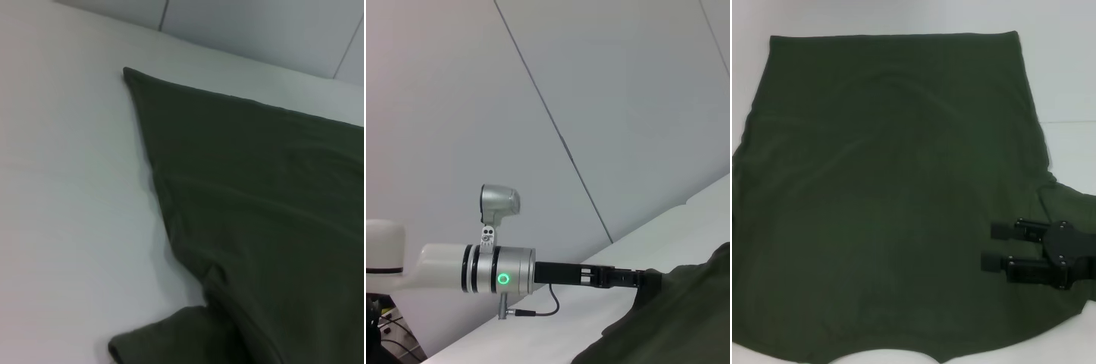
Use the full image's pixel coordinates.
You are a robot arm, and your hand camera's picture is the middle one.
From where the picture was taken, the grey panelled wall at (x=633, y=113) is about 0.896 m away.
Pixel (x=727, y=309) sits 0.481 m from the camera.
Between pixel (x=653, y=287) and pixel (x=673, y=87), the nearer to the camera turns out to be pixel (x=653, y=287).
